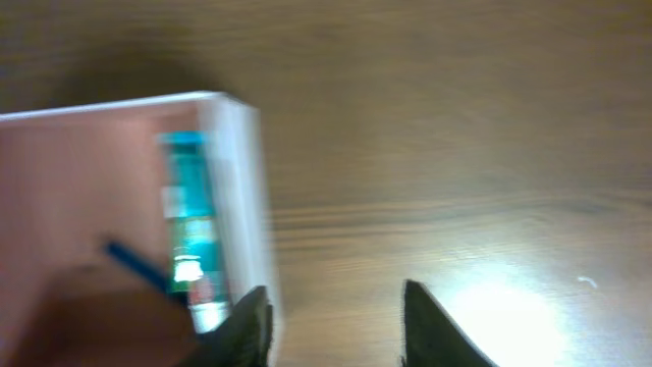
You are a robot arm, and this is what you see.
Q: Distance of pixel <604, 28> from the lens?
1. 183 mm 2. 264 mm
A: 2
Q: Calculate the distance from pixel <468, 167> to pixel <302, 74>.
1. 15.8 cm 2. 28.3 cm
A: 1
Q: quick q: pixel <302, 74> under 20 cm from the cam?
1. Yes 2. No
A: 2
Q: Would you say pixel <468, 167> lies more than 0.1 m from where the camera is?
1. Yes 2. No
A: 1
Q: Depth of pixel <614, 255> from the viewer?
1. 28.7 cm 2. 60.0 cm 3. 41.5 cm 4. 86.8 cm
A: 1
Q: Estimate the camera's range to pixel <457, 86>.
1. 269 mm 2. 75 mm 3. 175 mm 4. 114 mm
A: 1
